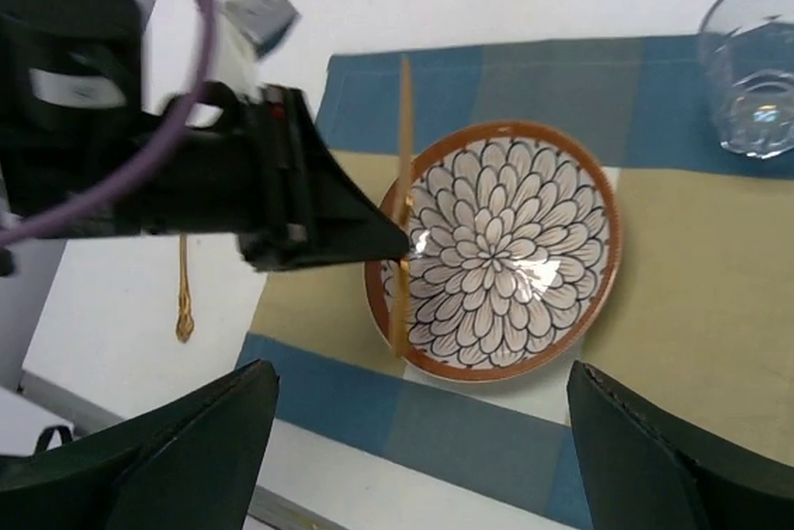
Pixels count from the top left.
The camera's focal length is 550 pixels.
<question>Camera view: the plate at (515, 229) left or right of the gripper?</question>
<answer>The answer is right.</answer>
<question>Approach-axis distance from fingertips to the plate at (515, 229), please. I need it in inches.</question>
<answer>That'd be 9.7 inches.</answer>
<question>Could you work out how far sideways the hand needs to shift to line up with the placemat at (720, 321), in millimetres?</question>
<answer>Approximately 187 millimetres right.</answer>
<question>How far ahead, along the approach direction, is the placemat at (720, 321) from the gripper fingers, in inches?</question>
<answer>About 5.7 inches, forward only.</answer>
